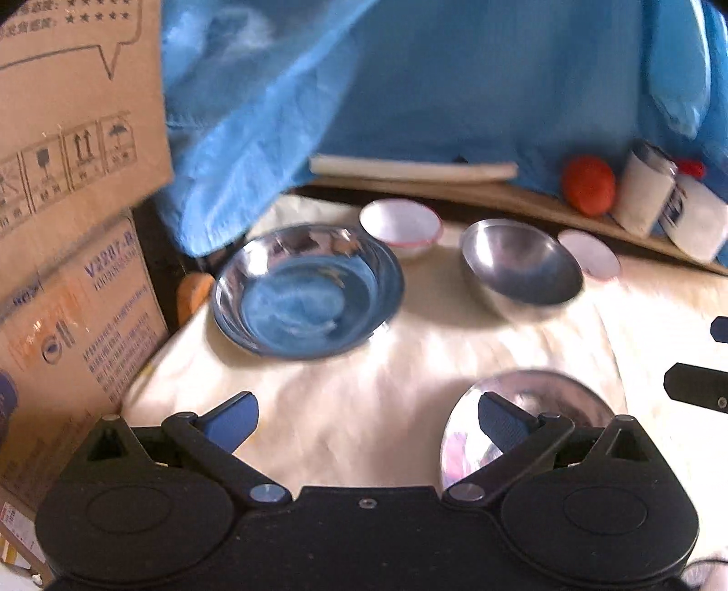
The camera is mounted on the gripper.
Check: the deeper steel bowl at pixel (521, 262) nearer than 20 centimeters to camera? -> no
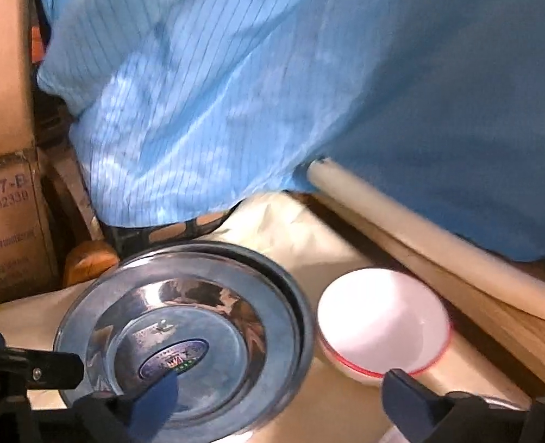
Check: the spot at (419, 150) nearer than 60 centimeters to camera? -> yes
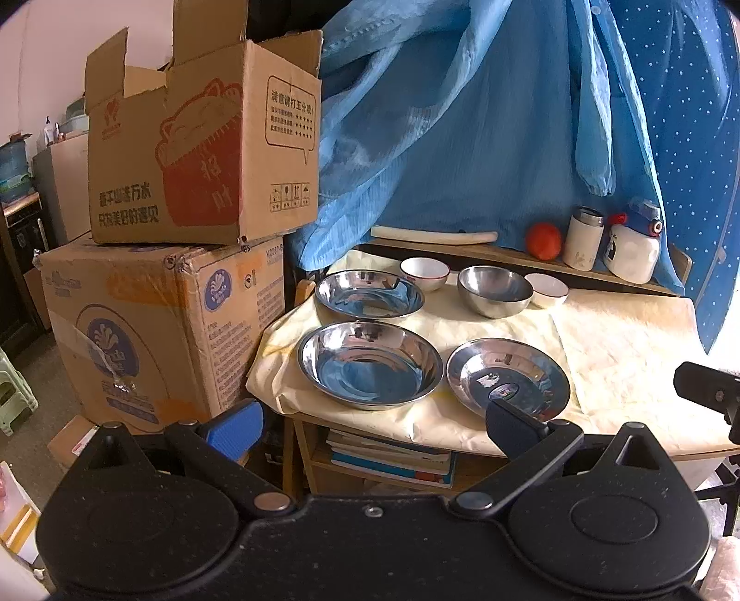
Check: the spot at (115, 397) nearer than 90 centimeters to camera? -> yes
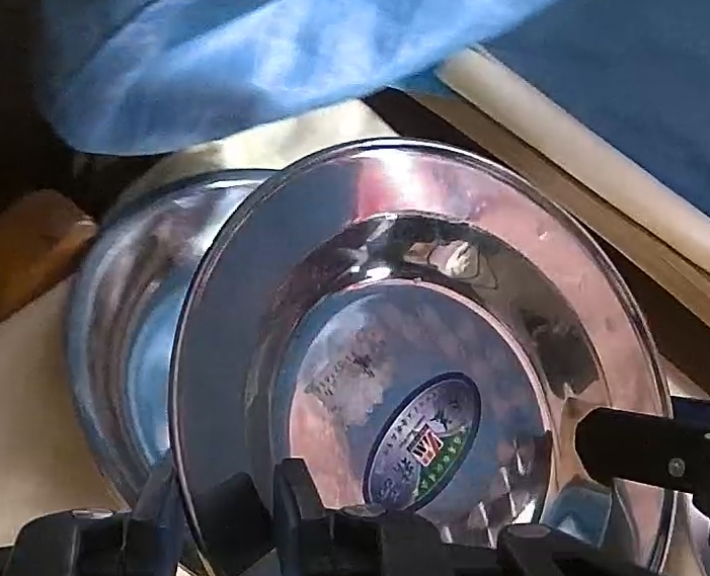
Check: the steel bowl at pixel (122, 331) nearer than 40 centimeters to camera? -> yes
